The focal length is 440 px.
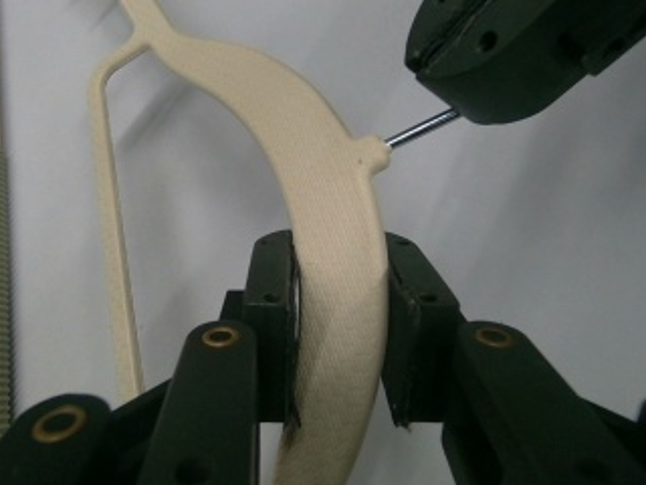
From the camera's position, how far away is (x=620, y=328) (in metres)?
0.123

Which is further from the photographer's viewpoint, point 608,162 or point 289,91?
point 608,162

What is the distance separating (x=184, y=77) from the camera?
0.343 ft

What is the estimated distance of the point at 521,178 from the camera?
0.141 m

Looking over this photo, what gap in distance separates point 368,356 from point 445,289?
18mm

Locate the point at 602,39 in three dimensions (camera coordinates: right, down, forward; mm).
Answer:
(44, -32, 72)

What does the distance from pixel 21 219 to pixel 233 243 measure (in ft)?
0.242

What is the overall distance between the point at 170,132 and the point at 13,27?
3.76 inches

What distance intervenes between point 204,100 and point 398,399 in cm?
12.4

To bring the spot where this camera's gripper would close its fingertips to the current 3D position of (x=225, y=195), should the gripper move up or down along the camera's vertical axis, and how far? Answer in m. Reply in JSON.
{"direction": "up", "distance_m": 0.023}

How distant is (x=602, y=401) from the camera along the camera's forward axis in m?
0.116

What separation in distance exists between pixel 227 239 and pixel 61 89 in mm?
94

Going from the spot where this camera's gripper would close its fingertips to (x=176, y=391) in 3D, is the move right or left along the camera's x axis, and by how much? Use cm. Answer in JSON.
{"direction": "left", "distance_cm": 1.8}

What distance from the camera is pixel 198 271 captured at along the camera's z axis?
13.0 cm

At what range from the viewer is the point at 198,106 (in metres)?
0.154

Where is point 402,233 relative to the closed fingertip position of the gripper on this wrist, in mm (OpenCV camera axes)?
(24, -10, 21)

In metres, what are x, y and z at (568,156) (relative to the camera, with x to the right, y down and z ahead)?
(0.077, -0.027, 0.144)

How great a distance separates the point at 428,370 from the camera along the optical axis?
0.239ft

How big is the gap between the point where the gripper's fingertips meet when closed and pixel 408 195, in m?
0.043

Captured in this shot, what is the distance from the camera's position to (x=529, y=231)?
134mm

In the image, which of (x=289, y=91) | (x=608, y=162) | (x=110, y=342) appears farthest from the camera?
(x=608, y=162)

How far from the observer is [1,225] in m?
0.137

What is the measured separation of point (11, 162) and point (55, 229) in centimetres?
3.5

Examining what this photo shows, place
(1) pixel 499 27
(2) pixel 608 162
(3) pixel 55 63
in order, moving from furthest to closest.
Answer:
(3) pixel 55 63
(2) pixel 608 162
(1) pixel 499 27

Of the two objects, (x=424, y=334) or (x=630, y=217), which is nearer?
(x=424, y=334)

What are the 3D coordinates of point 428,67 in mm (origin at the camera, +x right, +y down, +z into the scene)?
(18, -30, 77)
